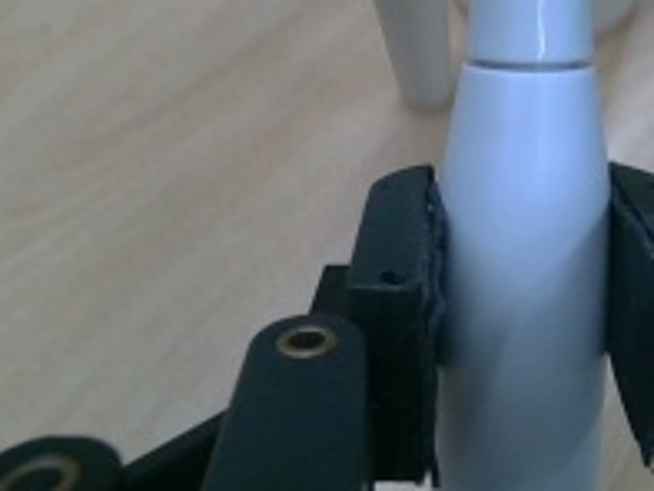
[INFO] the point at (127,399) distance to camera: 23 cm
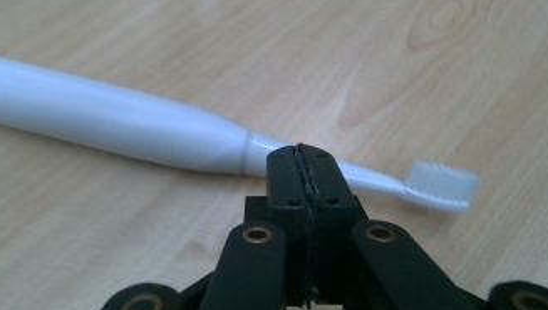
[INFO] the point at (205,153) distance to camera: 13 cm
